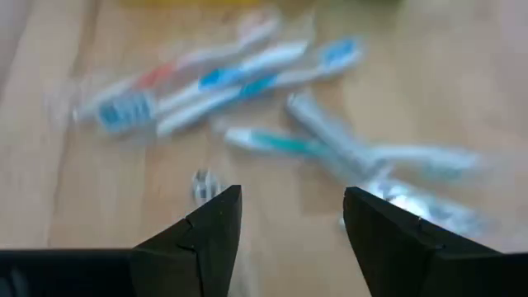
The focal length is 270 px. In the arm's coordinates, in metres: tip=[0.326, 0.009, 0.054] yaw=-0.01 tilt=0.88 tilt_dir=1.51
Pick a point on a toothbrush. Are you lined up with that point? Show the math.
Toothbrush: at (340, 54)
Going straight down, the gripper lands at: (276, 227)
Gap right in the picture ≈ 0.053 m
Gap up in the picture ≈ 0.138 m
Picture right, in the arm's axes = (cos(yaw), sin(yaw)) = (cos(-0.01), sin(-0.01)) = (1.000, -0.010)
Picture up, in the arm's axes = (-sin(yaw), cos(yaw)) = (0.010, 1.000)
Move = gap right * picture right + gap up * picture up = 0.053 * (1.000, -0.010) + 0.138 * (0.010, 1.000) = (0.054, 0.137) m
Target = tip + move = (0.326, 0.009) + (0.054, 0.137) = (0.380, 0.146) m
Length of the move = sqrt(0.054^2 + 0.137^2) = 0.147 m
Lined up (within 0.02 m)? 0.147 >= 0.02, so no
